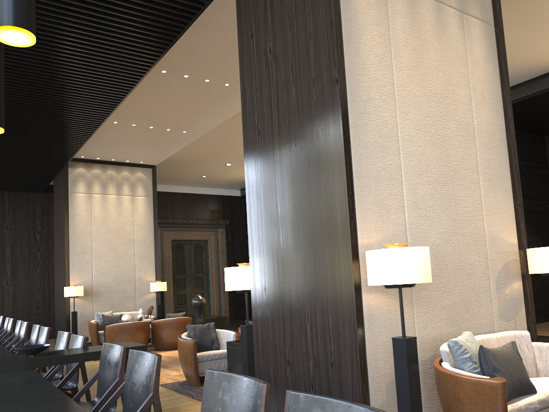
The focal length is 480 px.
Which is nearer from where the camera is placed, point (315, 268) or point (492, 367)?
point (492, 367)

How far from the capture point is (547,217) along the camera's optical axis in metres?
10.7

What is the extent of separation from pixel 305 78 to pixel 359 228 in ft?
3.85

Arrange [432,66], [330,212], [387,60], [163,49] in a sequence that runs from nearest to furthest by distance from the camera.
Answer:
1. [330,212]
2. [387,60]
3. [432,66]
4. [163,49]

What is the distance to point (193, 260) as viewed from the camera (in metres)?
15.5

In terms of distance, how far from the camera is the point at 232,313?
15810 mm

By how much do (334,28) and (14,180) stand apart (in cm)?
1057

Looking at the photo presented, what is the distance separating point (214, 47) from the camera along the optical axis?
631cm

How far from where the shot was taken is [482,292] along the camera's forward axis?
3.82 m

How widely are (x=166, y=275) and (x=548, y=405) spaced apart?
12.8m

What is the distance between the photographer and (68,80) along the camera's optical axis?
642cm

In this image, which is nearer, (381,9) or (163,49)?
(381,9)

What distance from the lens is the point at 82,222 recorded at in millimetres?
10773

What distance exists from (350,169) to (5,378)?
2444mm

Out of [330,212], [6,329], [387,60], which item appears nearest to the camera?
[330,212]

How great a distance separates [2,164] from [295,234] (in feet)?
29.2

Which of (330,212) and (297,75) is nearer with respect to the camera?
(330,212)

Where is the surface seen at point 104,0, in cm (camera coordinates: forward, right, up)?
(480, -165, 199)

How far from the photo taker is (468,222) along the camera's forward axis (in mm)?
3858

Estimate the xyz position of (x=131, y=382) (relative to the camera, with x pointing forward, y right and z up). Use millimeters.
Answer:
(2676, -807, -995)

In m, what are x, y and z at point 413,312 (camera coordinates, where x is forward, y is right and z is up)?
(3.35, 0.98, -0.74)

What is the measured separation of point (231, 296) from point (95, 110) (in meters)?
9.62

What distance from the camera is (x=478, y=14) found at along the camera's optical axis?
14.5 ft
